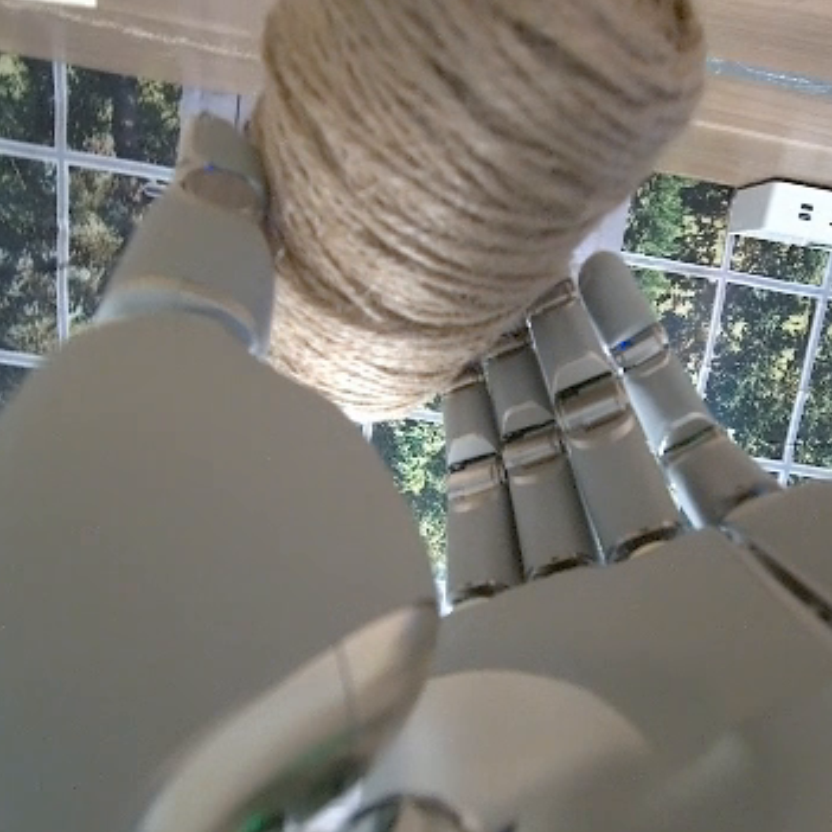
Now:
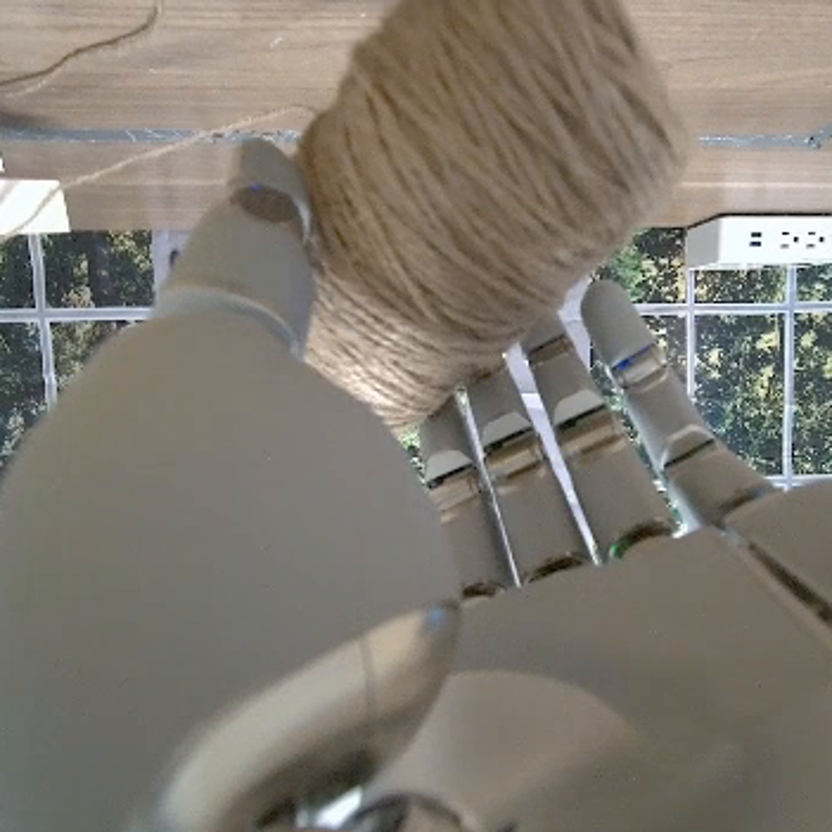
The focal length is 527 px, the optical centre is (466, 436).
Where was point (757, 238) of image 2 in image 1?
[807, 211]
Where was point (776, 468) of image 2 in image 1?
[776, 452]
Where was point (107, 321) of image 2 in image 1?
[127, 175]
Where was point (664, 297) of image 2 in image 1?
[700, 258]
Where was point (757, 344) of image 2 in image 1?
[783, 325]
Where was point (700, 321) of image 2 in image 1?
[731, 289]
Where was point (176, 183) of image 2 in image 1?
[214, 29]
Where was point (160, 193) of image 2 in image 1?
[193, 42]
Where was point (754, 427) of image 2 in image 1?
[764, 409]
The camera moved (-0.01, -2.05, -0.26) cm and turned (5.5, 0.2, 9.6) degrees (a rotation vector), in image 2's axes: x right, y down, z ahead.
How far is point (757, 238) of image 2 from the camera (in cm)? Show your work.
Match in image 1: (807, 211)
Lens distortion: small, but non-square pixels can throw off triangulation
Depth ≈ 56.5 cm
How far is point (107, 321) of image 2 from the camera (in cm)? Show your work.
Match in image 1: (127, 175)
Lens distortion: small, but non-square pixels can throw off triangulation
Depth ≈ 56.8 cm
